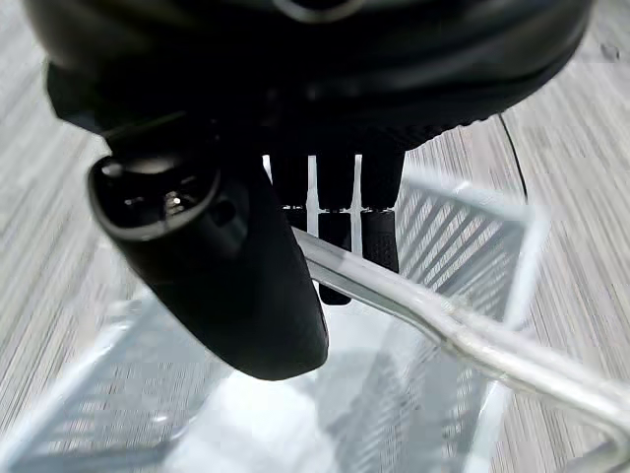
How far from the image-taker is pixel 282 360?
0.309ft

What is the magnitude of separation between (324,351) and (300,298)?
0.03 meters

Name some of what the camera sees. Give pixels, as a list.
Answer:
- basket handle [463,344]

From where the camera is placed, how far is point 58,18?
0.134 feet

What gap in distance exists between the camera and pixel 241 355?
8.8 cm

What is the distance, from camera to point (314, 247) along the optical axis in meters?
0.12

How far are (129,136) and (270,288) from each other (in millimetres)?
44

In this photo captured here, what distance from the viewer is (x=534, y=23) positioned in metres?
0.05

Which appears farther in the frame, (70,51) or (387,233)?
(387,233)

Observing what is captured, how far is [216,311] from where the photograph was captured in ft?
0.24

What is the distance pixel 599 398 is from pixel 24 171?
48.24 inches

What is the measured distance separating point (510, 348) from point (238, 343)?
0.16 meters

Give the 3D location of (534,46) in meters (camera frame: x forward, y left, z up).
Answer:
(0.054, -0.040, 0.036)

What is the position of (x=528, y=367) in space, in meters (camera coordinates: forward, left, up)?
(0.165, -0.119, -0.067)

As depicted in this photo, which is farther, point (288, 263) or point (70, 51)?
point (288, 263)

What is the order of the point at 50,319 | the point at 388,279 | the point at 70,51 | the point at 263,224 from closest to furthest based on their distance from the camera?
1. the point at 70,51
2. the point at 263,224
3. the point at 388,279
4. the point at 50,319

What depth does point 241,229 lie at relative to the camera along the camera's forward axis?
65 millimetres

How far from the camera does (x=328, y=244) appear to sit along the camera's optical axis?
13.1 cm
